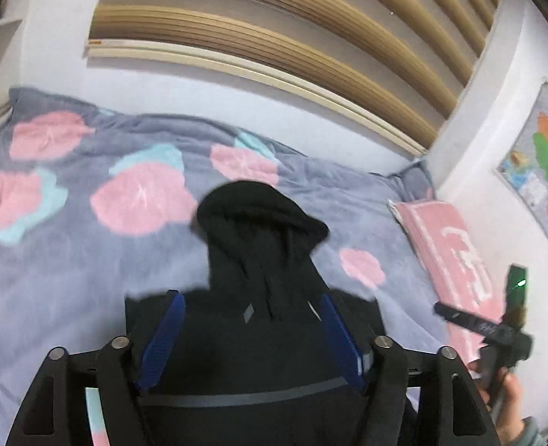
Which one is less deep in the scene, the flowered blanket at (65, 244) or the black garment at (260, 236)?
flowered blanket
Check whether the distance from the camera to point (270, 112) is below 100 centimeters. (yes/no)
yes
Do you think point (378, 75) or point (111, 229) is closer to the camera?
point (111, 229)
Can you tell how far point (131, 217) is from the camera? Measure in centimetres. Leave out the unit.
41.2
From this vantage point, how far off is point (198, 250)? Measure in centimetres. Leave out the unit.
44.1
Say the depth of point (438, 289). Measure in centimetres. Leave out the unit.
64.7
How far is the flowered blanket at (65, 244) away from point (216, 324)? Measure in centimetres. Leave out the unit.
30.0
